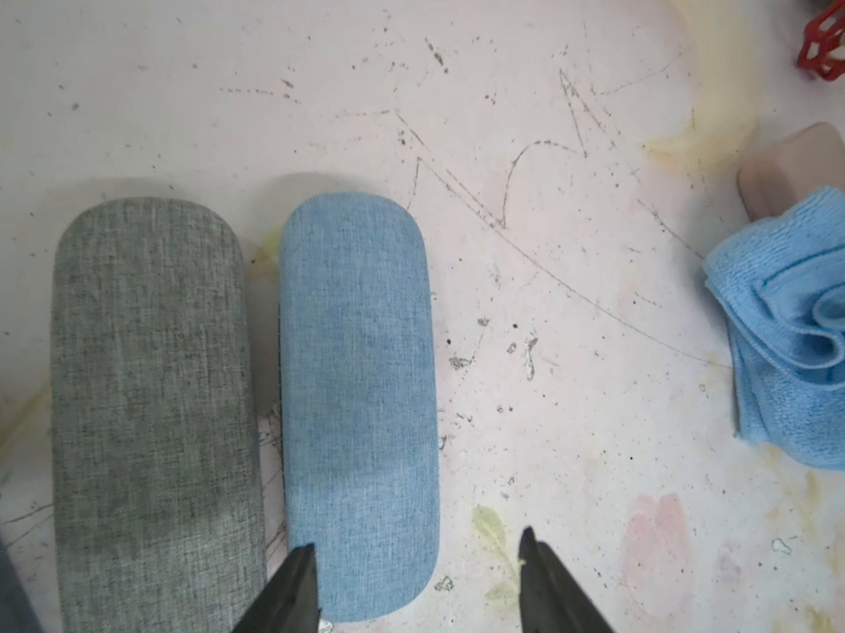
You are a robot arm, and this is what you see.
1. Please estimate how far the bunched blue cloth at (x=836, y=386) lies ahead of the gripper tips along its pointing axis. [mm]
128mm
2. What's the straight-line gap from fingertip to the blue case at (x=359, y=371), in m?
0.077m
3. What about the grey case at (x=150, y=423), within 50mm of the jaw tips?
no
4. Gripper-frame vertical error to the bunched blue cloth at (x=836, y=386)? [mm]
down by 37mm
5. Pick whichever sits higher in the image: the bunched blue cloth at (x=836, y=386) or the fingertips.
the bunched blue cloth at (x=836, y=386)
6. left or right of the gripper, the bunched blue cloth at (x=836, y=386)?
right
